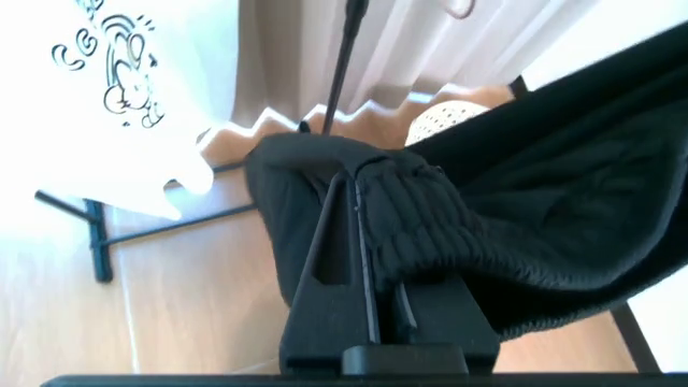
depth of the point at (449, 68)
Around 1321 mm.
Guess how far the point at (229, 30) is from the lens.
Around 665 mm.
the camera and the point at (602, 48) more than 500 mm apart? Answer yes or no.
Yes.
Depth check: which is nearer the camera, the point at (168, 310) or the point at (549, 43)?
The point at (168, 310).
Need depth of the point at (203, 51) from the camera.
Around 693 mm.
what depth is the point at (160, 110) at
Around 616 mm.
